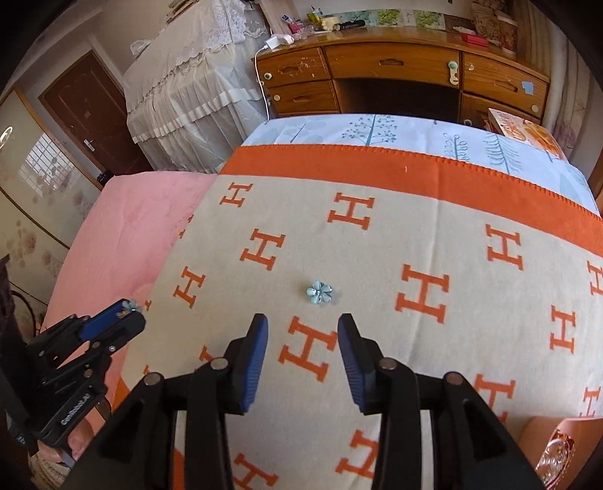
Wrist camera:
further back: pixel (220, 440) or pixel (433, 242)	pixel (433, 242)
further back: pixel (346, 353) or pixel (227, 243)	pixel (227, 243)
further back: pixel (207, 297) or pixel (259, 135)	pixel (259, 135)
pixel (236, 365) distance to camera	7.9 cm
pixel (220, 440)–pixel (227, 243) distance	25.4 cm
